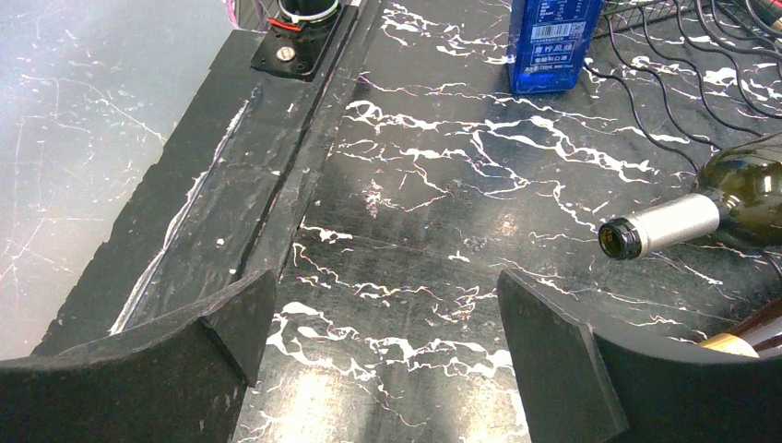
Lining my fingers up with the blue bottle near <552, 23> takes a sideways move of 5.4 inches to the right.
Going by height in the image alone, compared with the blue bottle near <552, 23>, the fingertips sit lower.
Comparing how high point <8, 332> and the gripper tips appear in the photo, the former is lower.
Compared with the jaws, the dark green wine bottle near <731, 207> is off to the right.
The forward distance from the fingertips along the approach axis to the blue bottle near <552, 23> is 9.9 inches.
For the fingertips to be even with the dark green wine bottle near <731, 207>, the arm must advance 3.6 inches.
